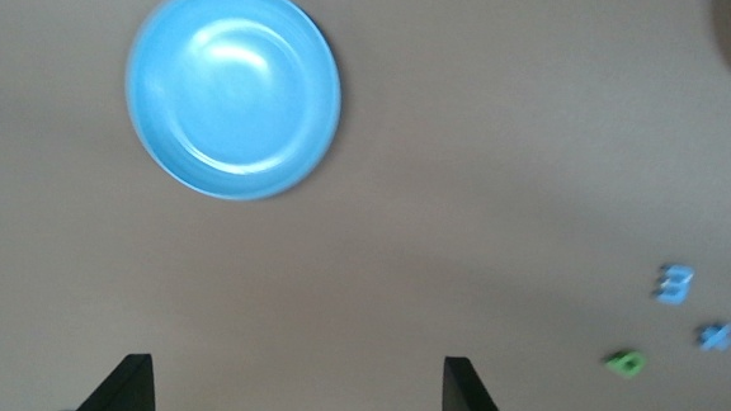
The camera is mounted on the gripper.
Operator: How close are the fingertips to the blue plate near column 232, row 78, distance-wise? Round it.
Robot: around 37 cm
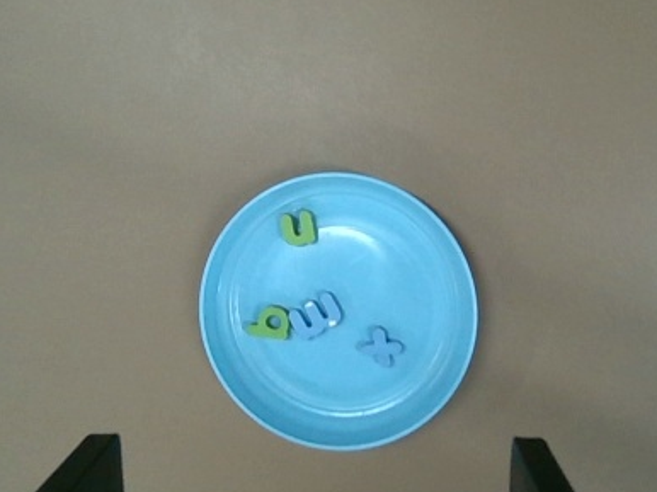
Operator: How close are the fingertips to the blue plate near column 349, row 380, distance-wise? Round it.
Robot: around 33 cm
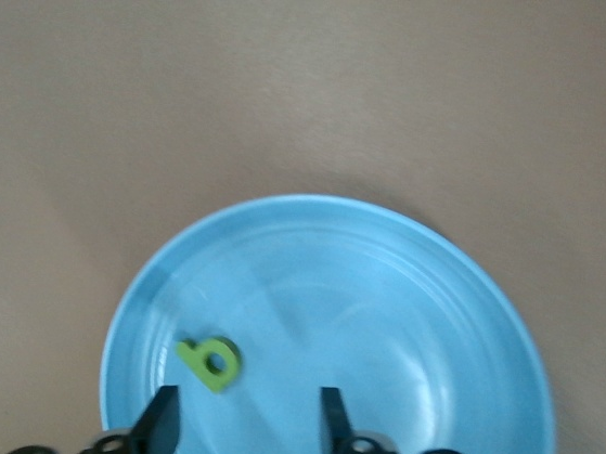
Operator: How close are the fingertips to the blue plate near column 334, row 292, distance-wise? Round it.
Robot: around 7 cm
